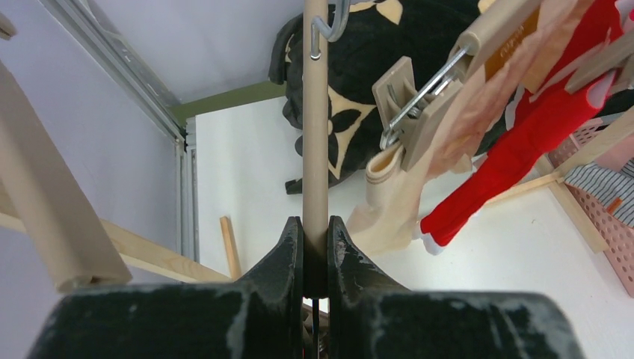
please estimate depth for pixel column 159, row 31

0.58 metres

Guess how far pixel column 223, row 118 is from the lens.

0.72 metres

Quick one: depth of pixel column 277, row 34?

0.65 metres

